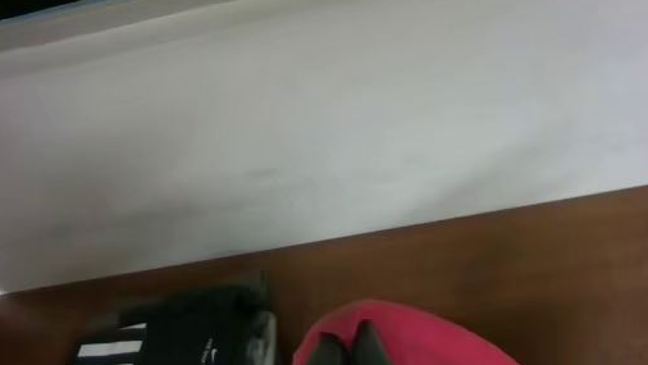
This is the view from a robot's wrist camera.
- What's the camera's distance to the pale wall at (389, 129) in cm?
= 47.0
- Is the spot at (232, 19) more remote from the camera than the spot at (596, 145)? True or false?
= False.
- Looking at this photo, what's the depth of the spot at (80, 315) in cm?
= 65.6
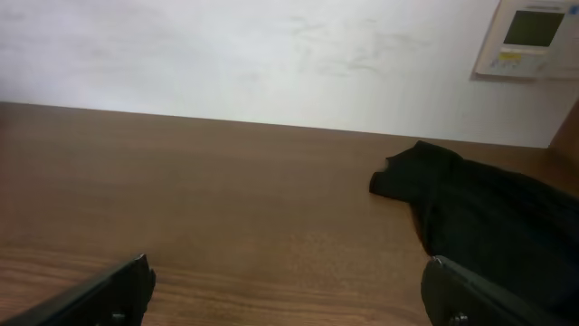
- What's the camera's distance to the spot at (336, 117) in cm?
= 60.7
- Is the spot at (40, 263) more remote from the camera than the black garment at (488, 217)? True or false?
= False.
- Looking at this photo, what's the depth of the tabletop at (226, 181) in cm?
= 42.7
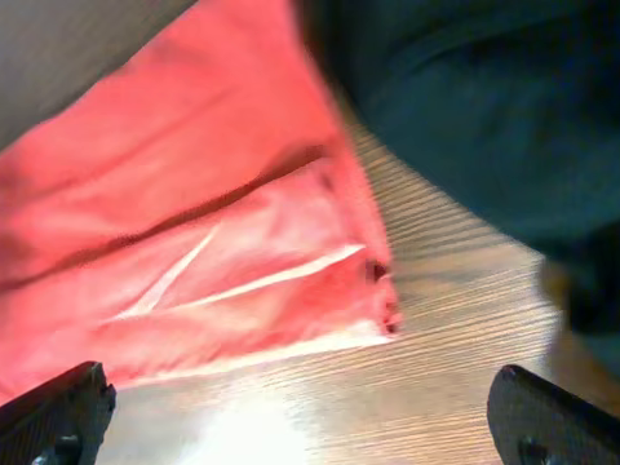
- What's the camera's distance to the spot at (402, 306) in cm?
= 20.8
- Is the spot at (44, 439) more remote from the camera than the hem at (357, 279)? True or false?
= False.
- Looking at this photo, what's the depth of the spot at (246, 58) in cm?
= 19.9
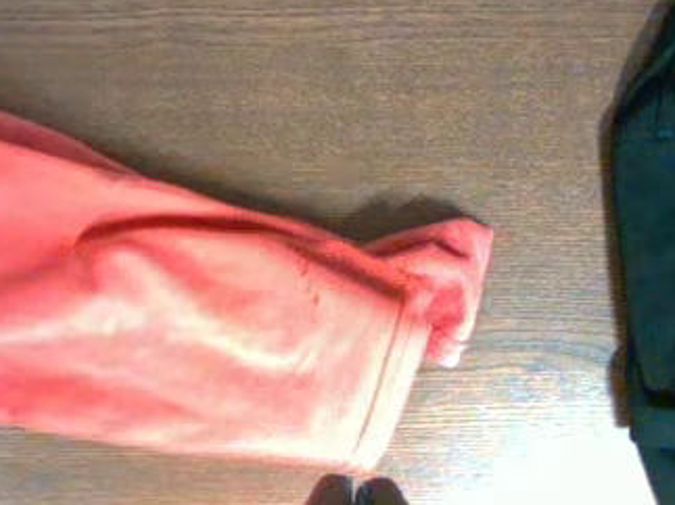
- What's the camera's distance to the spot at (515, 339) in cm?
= 34.5
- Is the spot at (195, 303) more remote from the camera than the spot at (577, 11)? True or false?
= False.
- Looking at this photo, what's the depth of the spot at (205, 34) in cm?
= 34.4
